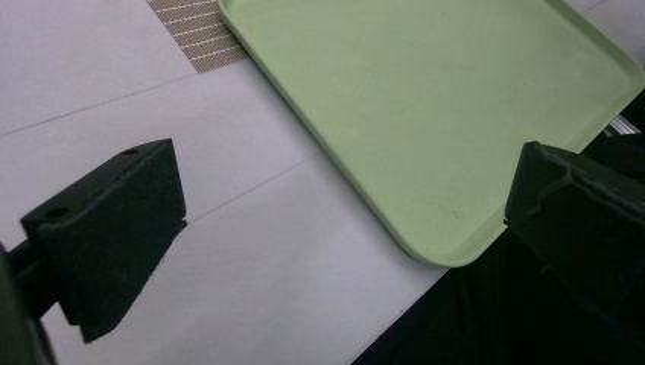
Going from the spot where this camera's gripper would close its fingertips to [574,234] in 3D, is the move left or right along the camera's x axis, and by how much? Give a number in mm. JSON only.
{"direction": "right", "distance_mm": 47}

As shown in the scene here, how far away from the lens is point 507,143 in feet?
0.867

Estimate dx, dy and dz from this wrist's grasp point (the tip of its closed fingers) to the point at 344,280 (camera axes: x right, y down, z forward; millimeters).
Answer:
(7, 59, 76)

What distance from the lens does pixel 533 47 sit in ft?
1.114

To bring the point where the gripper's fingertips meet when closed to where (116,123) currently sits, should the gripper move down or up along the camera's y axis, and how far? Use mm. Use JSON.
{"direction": "up", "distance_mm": 30}

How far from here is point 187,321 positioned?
155 mm

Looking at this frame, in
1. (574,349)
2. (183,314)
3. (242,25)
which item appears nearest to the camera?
(183,314)

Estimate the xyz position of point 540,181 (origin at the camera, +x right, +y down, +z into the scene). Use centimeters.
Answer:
(5.1, 0.0, 7.6)

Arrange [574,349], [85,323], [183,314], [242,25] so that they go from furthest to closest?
[242,25], [574,349], [183,314], [85,323]

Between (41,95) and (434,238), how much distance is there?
246 mm

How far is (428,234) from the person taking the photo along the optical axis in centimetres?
20.8

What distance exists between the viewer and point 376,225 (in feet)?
0.675

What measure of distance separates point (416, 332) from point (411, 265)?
37 millimetres

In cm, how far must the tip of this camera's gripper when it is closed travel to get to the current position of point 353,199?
10.5

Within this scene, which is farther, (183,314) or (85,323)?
(183,314)

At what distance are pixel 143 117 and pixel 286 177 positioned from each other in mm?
92

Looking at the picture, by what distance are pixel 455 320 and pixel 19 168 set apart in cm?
25.2

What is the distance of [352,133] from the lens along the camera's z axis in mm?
229

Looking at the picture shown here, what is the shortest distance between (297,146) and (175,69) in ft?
0.318

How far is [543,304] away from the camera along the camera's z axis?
213 millimetres

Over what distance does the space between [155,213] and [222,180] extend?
11.7 centimetres

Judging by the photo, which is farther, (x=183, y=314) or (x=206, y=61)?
(x=206, y=61)

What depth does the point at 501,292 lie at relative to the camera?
0.214 meters

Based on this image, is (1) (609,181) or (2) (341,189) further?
(2) (341,189)

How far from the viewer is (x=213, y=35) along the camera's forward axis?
0.794 ft

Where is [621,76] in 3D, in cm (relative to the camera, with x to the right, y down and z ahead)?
(32.2, -11.4, 35.4)

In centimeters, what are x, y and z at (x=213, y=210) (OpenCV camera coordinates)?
(-6.0, 1.5, 18.2)
